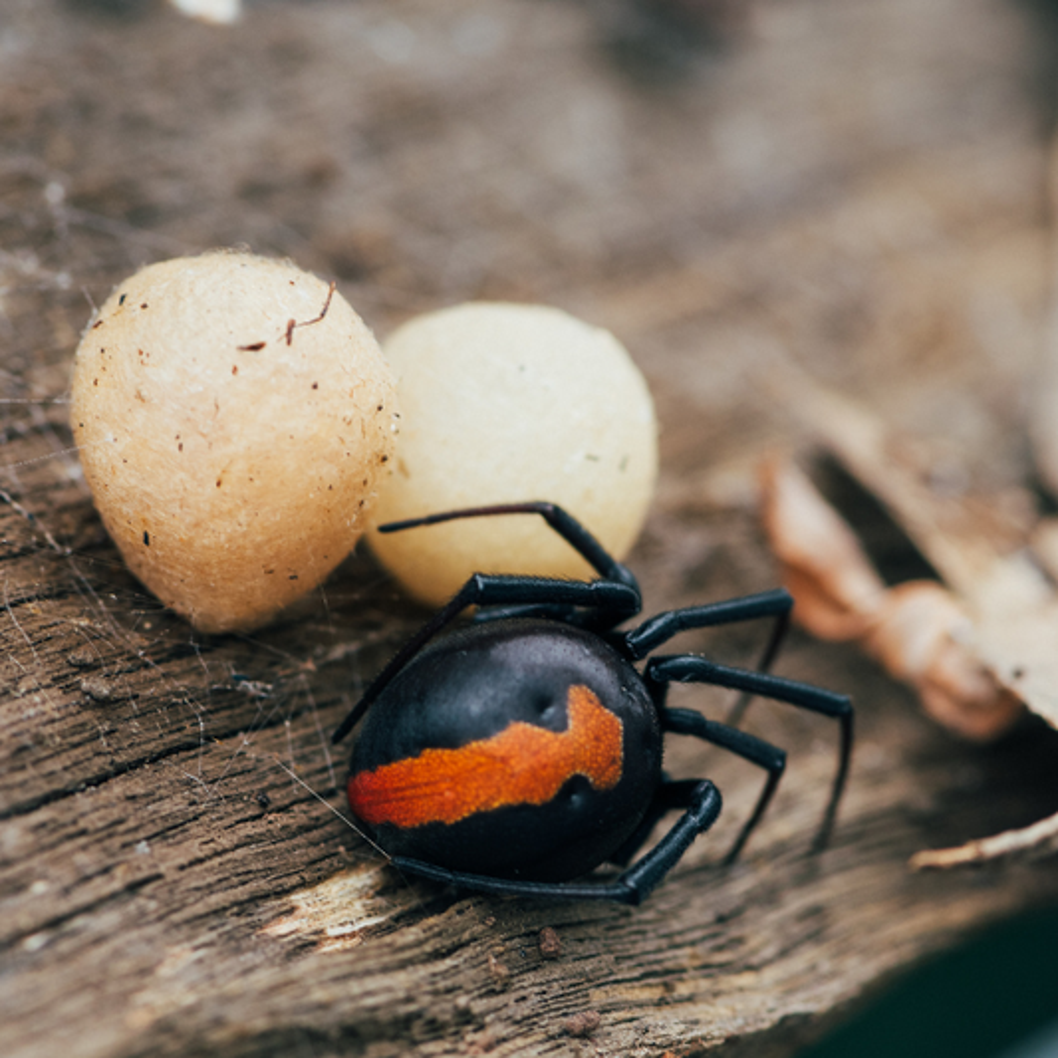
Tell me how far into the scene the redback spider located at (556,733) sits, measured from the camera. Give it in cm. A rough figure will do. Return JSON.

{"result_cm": 5}

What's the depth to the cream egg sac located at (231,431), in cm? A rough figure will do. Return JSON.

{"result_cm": 5}

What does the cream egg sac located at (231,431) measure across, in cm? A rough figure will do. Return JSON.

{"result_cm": 1}

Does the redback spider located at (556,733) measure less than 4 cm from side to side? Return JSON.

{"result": true}

